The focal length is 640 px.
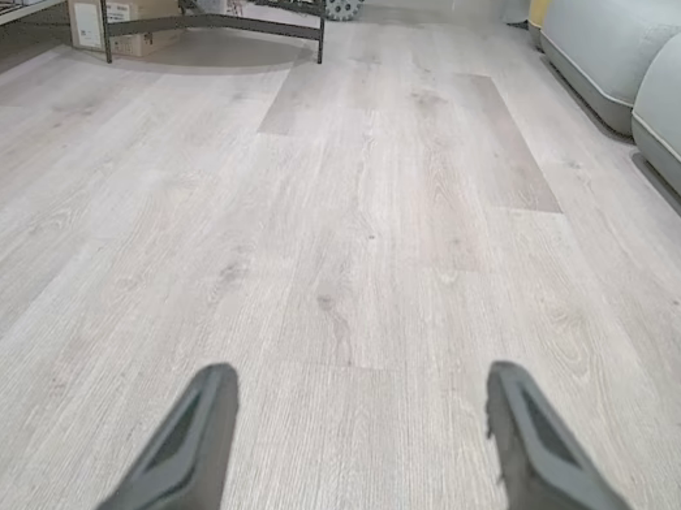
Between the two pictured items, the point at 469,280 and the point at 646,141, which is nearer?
the point at 469,280

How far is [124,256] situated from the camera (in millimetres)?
1117

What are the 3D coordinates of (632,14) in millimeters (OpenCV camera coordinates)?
(859, -712, 1871)

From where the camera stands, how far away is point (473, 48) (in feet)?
9.595

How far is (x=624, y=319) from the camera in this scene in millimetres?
1049

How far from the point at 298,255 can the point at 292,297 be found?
0.449ft

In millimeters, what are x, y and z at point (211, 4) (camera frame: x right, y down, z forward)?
(-565, -1098, 2901)

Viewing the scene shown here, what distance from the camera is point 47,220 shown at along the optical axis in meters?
1.208

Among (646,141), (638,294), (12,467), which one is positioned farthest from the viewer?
(646,141)

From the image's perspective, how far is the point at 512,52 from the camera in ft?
9.654

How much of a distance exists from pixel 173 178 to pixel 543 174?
90.5 cm

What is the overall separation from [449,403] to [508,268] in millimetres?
416

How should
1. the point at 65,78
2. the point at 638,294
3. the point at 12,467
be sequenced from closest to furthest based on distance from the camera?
the point at 12,467
the point at 638,294
the point at 65,78

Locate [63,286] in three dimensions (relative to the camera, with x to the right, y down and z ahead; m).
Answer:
(-0.436, 0.051, 1.019)

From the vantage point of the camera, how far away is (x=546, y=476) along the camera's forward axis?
80mm

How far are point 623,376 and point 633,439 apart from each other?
13.4 cm

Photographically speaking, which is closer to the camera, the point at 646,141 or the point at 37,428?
the point at 37,428

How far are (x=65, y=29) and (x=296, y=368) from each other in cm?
210.7

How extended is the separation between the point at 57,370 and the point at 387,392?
1.433ft

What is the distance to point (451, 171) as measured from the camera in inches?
62.47

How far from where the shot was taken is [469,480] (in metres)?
0.721

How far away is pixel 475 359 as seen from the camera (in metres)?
0.924

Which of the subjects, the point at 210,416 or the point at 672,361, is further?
the point at 672,361
